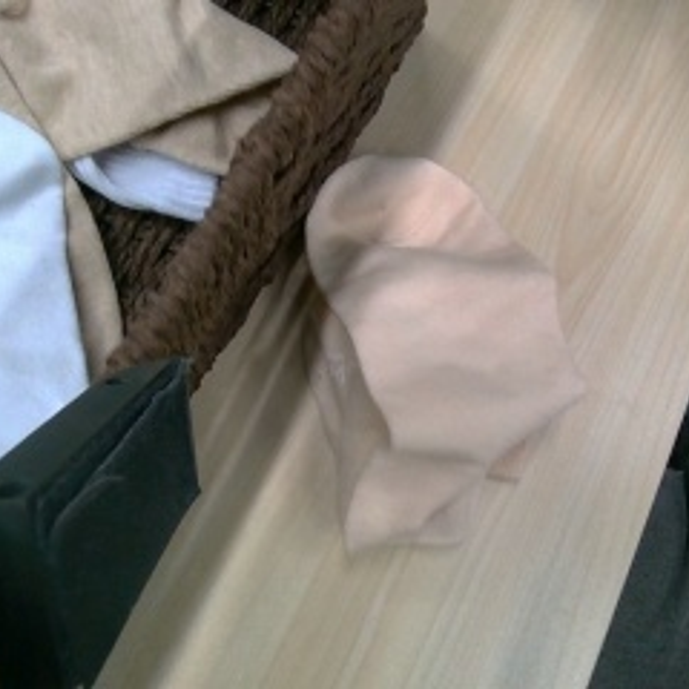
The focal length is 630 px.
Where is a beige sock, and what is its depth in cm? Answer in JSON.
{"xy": [423, 337], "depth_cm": 19.5}
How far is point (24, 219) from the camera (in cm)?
19.5
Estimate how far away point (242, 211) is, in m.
0.12
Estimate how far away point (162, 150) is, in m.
0.21
